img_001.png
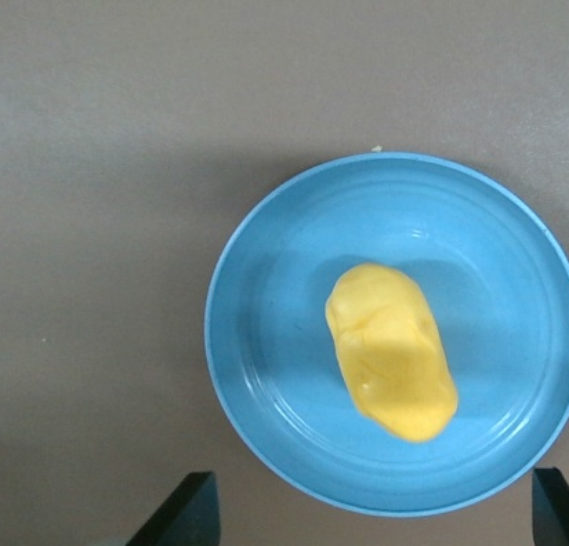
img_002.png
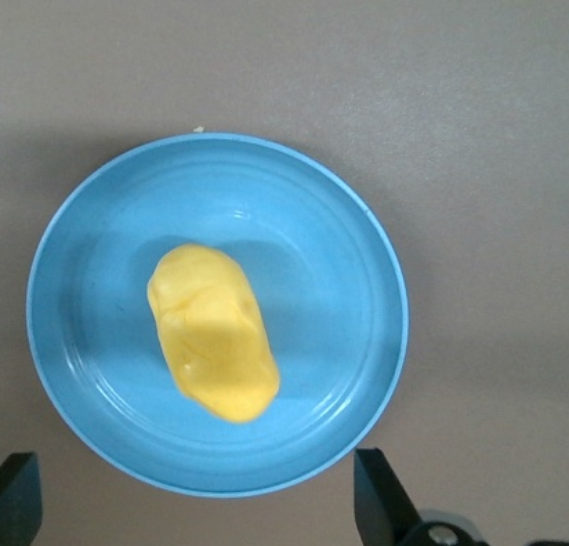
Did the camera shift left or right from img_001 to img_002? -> right
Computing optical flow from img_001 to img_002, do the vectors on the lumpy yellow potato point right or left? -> left
